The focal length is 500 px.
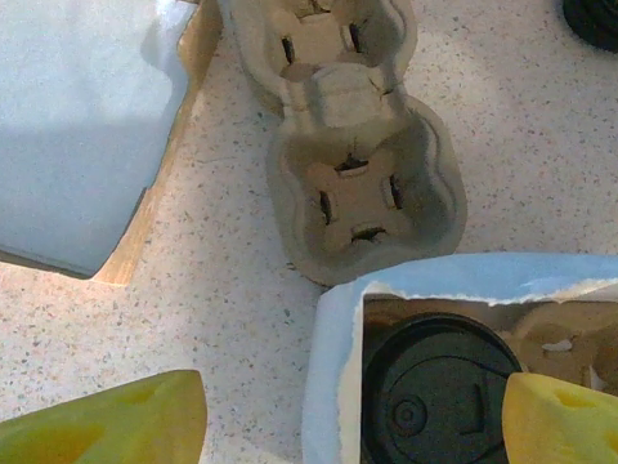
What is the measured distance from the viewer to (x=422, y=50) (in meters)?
0.371

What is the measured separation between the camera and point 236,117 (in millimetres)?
362

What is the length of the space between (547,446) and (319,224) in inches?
9.13

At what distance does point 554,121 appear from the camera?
0.362 m

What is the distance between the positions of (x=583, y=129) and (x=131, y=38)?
340mm

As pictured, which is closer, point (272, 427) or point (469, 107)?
point (272, 427)

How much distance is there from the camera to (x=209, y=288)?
0.343 metres

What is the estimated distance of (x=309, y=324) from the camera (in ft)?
1.111

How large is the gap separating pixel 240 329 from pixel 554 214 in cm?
23.6

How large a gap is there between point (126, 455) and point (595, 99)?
0.406 meters

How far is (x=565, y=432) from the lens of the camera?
2.65 inches

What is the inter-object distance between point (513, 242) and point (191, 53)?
9.96 inches

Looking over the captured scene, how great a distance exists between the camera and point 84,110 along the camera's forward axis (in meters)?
0.355

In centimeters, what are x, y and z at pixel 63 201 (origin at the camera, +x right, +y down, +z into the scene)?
(-16.3, -2.0, 34.5)

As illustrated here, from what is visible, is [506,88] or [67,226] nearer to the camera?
[67,226]

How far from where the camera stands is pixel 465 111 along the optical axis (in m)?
0.364

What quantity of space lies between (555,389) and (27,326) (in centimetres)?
34.4

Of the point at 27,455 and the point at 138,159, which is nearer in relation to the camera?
the point at 27,455

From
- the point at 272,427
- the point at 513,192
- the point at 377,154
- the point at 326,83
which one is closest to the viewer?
the point at 326,83

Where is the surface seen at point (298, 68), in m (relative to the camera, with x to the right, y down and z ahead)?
(-0.007, -0.106, 0.325)

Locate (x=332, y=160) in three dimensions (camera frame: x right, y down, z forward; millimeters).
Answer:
(15, -44, 307)

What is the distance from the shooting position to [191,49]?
320 mm

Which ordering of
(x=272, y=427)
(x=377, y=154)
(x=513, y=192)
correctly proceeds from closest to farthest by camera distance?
(x=377, y=154) → (x=272, y=427) → (x=513, y=192)
